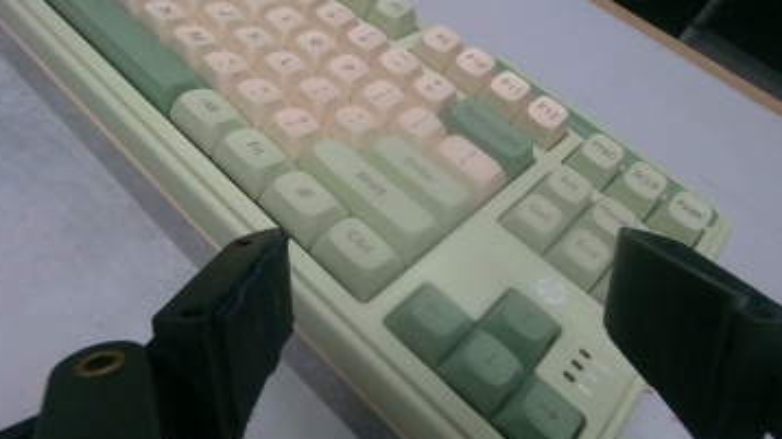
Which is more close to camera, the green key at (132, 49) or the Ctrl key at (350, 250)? The Ctrl key
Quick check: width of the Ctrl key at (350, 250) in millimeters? 22 mm
